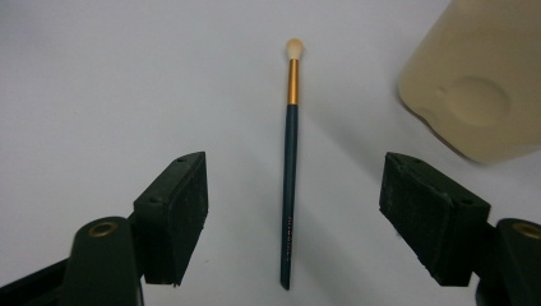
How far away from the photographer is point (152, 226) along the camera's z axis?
0.067 m

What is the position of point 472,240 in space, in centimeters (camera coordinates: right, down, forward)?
(5.1, 2.2, 6.9)

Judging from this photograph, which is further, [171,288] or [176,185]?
[171,288]

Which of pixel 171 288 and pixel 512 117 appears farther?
pixel 171 288

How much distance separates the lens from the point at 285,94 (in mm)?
185

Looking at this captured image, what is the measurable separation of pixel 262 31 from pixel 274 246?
0.491ft

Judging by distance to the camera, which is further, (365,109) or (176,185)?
(365,109)

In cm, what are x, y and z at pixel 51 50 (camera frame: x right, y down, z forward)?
(-15.7, -7.4, 19.8)

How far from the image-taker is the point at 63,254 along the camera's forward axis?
154 millimetres

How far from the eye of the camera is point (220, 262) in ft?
0.499

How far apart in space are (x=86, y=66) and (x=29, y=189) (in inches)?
3.49

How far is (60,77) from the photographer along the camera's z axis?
0.627 feet

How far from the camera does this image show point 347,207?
16.1 centimetres

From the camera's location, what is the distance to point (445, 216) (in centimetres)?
7.0

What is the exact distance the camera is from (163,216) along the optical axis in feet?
0.218

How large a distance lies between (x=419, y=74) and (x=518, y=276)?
0.415ft

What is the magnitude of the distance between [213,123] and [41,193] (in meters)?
0.111

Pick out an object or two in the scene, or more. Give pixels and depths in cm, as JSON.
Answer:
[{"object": "cup", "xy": [479, 83], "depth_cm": 12.5}, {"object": "thin makeup brush", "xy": [290, 172], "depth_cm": 16.4}]
